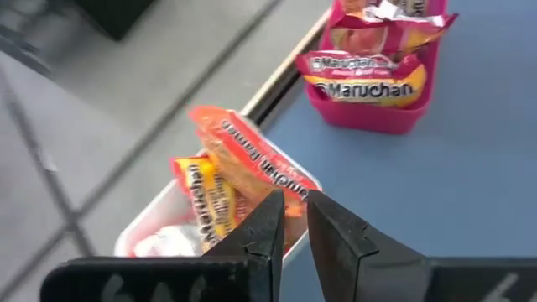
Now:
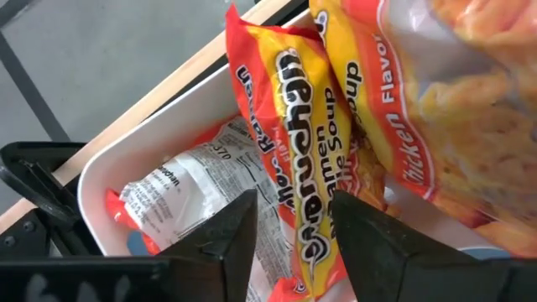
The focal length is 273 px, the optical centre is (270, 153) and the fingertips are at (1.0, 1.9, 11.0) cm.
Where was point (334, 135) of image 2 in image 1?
[221, 192]
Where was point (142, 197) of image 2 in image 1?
[146, 246]
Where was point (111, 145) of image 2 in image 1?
[136, 223]
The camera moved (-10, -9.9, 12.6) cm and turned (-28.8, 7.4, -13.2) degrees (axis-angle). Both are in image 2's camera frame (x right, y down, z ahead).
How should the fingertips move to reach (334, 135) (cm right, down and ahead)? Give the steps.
Same point in image 1: (221, 192)
Lens distortion: small
With the camera's turn undone = (221, 192) rotated by (28.8, -7.4, 13.2) degrees = (187, 31)
Disparity in x = 187 - 334 = -147 px
Pixels from centre = 187 - 270 = -83 px
Depth = (focal length · move right - pixels from centre · move ahead) / disparity = (273 · (-10) - (-83) · 12.6) / (-147) = (-2730 - (-1045.8)) / (-147) = -1684.2 / (-147) = 11.5 cm
Right of the camera = (x - centre x) · depth / focal length = (334 - 270) · 11.5 / 273 = 2.7 cm
Down from the camera = (y - centre y) · depth / focal length = (135 - 153) · 11.5 / 273 = -0.8 cm
Offset = (right, down, depth) - fingertips = (2.7, -0.8, 11.5) - (1.0, 1.9, 11.0) = (1.7, -2.7, 0.5) cm
Is that point where the fingertips would close? no
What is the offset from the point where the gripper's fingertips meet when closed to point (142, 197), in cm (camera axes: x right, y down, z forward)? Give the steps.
Same point in image 1: (146, 246)
Lens distortion: small
With the camera's turn undone = (146, 246) rotated by (28.8, -7.4, 13.2) degrees = (100, 71)
Disparity in y = 71 - 197 = -126 px
Pixels from centre = 71 - 153 = -82 px
Depth = (focal length · move down - pixels from centre · move ahead) / disparity = (273 · (-9.9) - (-82) · 12.6) / (-126) = (-2702.7 - (-1033.2)) / (-126) = -1669.5 / (-126) = 13.2 cm
Right of the camera = (x - centre x) · depth / focal length = (142 - 270) · 13.2 / 273 = -6.2 cm
Down from the camera = (y - centre y) · depth / focal length = (197 - 153) · 13.2 / 273 = 2.1 cm
Offset = (right, down, depth) - fingertips = (-6.2, 2.1, 13.2) - (1.0, 1.9, 11.0) = (-7.2, 0.2, 2.2) cm
Is that point where the fingertips would close? no
